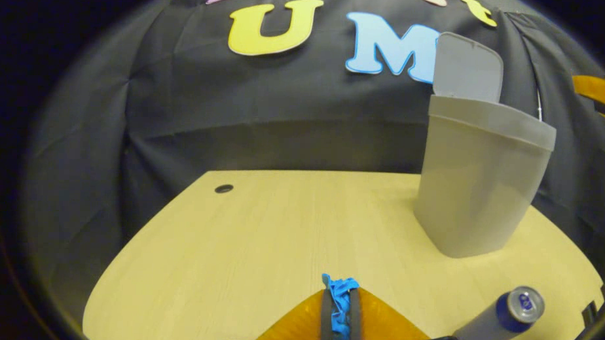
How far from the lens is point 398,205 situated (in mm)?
468

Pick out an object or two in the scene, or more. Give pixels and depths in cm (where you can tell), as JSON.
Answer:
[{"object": "pop can", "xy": [498, 326]}, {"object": "desk", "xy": [278, 234], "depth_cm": 38.5}, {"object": "bin", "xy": [478, 183], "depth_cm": 23.1}, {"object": "crumpled paper", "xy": [339, 303], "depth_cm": 10.4}]

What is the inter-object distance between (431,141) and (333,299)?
39.3cm

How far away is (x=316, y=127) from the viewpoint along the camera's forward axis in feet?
2.244

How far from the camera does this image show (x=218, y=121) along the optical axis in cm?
69.7

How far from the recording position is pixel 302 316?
8.9 centimetres

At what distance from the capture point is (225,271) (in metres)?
0.289

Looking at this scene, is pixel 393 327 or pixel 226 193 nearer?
pixel 393 327

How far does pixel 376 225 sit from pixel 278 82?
1.865 ft

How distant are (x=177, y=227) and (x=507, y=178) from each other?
2.138 ft

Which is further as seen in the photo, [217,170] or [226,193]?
[217,170]

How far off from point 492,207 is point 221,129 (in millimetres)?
794

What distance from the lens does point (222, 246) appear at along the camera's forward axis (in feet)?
1.147

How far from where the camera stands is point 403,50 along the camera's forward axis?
55.0cm

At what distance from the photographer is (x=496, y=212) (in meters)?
0.223

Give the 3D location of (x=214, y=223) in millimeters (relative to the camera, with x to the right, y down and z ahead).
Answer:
(-200, 128, 425)

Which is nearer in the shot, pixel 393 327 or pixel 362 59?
pixel 393 327

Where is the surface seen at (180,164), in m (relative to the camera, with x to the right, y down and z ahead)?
(-0.508, -0.046, 0.768)
